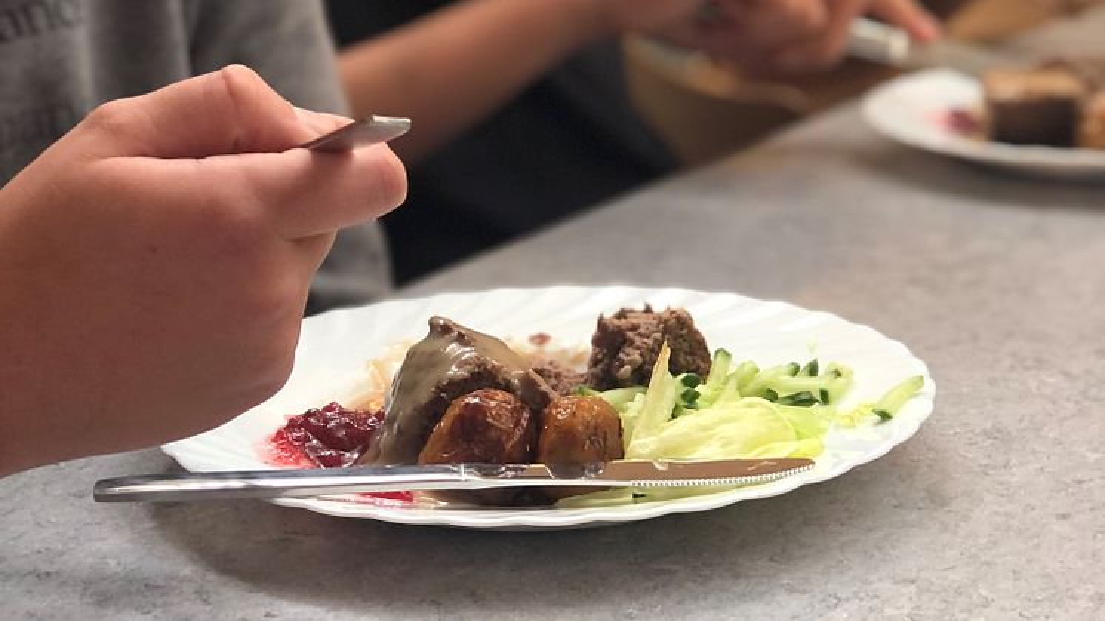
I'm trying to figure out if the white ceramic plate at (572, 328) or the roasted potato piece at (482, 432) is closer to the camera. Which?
the roasted potato piece

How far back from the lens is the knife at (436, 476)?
about 62.3 centimetres

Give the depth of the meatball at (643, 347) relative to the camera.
about 71.1 centimetres

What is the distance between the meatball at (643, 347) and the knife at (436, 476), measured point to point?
about 11.3 centimetres

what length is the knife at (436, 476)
about 20.2 centimetres

